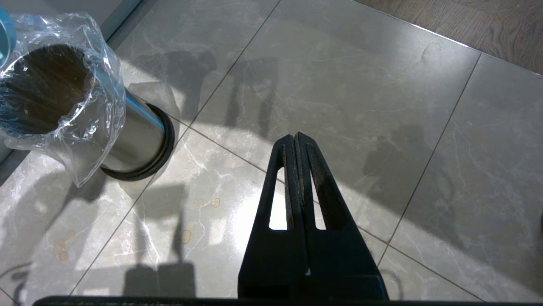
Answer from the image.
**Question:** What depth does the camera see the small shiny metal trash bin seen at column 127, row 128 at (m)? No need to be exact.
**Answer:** 0.59 m

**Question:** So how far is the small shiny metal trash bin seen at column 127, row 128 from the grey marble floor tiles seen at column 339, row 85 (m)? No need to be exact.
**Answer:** 0.54 m

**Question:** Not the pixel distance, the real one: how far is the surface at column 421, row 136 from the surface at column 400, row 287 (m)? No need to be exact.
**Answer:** 0.36 m

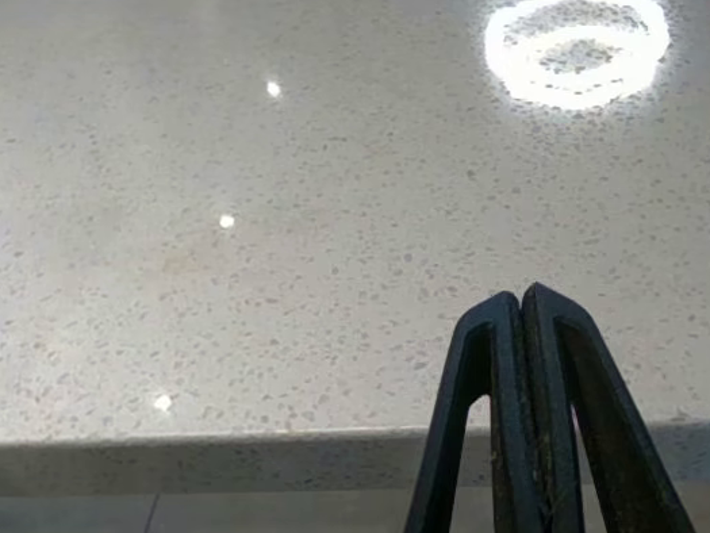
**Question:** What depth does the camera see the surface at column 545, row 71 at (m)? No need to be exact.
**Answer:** 0.46 m

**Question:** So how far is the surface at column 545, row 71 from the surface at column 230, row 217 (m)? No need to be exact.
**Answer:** 0.18 m

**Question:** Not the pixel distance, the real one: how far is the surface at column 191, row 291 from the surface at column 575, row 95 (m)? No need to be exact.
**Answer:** 0.21 m

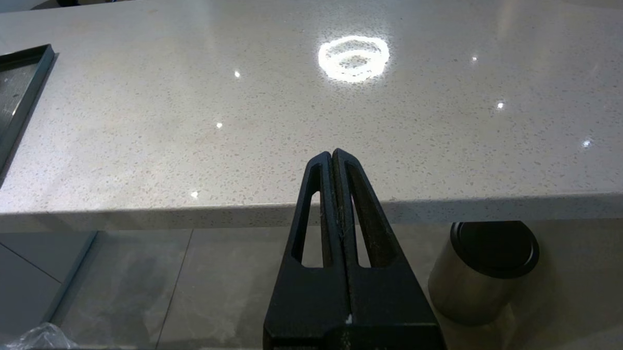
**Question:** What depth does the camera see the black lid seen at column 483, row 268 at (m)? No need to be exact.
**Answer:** 0.79 m

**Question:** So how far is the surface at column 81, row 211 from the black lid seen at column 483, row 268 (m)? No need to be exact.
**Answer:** 0.81 m

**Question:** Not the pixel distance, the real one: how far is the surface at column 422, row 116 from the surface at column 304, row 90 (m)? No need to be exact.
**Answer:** 0.15 m

